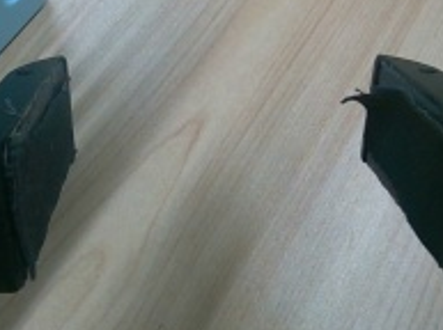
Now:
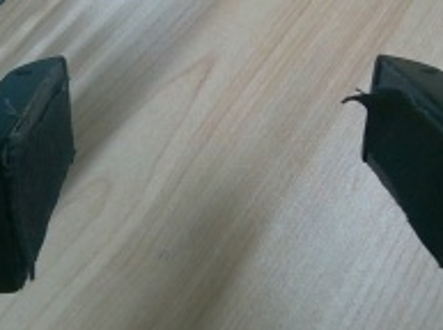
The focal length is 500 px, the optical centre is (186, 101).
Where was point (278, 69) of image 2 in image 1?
[269, 126]
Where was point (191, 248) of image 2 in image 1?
[188, 319]
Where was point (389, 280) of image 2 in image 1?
out of view
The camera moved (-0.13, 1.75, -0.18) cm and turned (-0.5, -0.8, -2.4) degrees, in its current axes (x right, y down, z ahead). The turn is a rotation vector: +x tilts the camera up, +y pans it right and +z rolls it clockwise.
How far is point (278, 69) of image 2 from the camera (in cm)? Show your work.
In image 1: (269, 126)
Lens distortion: small
Without the rotation = (269, 126) rotated by (0.5, 0.8, 2.4) degrees = (275, 125)
Parallax in y = 125 - 69 = 56 px
Pixels from centre = 125 - 101 = 24 px
Depth = (focal length * move down - pixels from centre * move ahead) / parallax = (500 * 1.75 - 24 * (-0.18)) / 56 = (875 - (-4.32)) / 56 = 879.32 / 56 = 15.7 cm
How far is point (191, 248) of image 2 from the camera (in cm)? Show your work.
In image 1: (188, 319)
Lens distortion: small
Without the rotation = (188, 319) rotated by (0.5, 0.8, 2.4) degrees = (186, 314)
Parallax in y = 314 - 248 = 66 px
Pixels from centre = 314 - 101 = 213 px
Depth = (focal length * move down - pixels from centre * move ahead) / parallax = (500 * 1.75 - 213 * (-0.18)) / 66 = (875 - (-38.34)) / 66 = 913.34 / 66 = 13.8 cm
